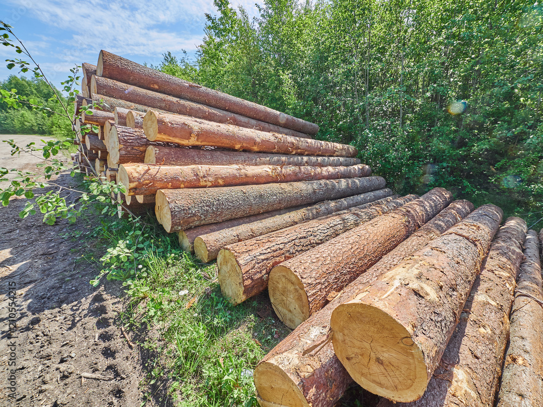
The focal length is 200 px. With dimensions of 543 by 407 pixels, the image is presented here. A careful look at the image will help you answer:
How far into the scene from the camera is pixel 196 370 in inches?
71.9

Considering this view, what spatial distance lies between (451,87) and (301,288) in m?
7.77

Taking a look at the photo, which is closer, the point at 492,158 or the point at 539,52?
the point at 539,52

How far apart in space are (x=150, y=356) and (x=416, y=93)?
973 cm

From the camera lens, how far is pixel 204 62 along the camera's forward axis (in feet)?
41.5

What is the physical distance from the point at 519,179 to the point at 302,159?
5.74 m

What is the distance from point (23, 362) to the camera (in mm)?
1771

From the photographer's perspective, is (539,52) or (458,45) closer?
(539,52)

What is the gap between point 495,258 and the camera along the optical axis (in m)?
2.77

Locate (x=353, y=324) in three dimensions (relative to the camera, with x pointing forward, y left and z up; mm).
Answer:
(1271, -520, -767)

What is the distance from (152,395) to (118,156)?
9.85 feet

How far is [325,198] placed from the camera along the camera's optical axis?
484 centimetres

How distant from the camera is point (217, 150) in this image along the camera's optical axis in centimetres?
414

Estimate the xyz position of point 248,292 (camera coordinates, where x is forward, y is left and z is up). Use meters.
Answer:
(2.29, 0.26, -1.02)

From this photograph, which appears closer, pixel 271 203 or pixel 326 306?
pixel 326 306

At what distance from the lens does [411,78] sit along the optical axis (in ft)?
22.5

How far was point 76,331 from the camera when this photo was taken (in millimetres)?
2051

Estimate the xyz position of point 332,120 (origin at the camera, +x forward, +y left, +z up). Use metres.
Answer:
(8.59, -2.59, 3.56)

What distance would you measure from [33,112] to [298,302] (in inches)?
1029

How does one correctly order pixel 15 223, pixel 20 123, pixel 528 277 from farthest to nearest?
pixel 20 123
pixel 15 223
pixel 528 277

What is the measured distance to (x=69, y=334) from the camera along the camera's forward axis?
79.8 inches

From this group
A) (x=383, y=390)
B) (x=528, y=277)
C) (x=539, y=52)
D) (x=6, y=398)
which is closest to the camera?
(x=383, y=390)

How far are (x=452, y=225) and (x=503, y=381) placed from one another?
2.94 meters
